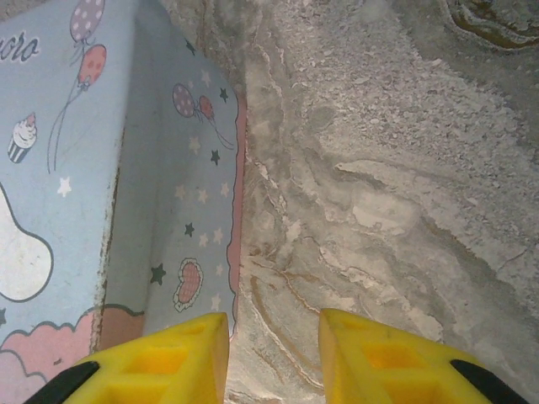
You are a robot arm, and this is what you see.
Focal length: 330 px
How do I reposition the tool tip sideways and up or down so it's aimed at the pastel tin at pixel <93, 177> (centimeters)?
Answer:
Left: 4.7 cm, up: 4.1 cm
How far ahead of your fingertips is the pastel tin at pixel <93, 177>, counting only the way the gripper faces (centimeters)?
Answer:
About 1.1 cm
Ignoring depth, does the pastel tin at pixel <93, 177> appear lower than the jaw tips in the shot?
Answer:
No
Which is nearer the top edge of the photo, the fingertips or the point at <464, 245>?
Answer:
The point at <464, 245>
